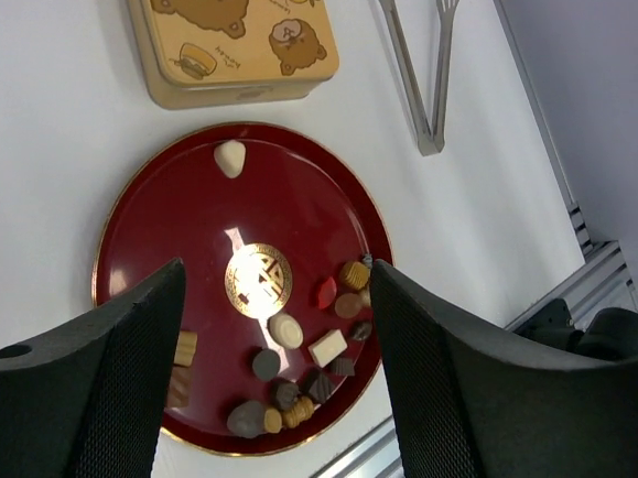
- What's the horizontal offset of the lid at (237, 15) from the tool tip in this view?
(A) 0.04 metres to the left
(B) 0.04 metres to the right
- A
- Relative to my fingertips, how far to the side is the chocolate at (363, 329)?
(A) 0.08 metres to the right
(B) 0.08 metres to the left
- A
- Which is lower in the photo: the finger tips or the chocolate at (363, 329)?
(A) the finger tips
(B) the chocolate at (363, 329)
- B
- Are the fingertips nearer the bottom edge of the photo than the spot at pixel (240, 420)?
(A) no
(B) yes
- A
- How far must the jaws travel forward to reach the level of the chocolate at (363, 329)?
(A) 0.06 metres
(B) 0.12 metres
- B
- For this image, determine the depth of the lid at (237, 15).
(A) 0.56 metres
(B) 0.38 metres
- B
